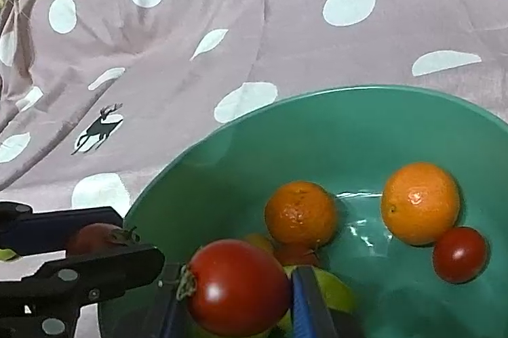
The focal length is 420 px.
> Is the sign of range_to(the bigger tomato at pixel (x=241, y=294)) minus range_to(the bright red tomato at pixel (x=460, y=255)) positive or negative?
negative
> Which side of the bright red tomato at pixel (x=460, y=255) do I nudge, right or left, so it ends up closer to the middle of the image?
right
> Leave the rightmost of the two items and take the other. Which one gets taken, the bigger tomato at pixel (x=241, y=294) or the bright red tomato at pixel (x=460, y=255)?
the bigger tomato
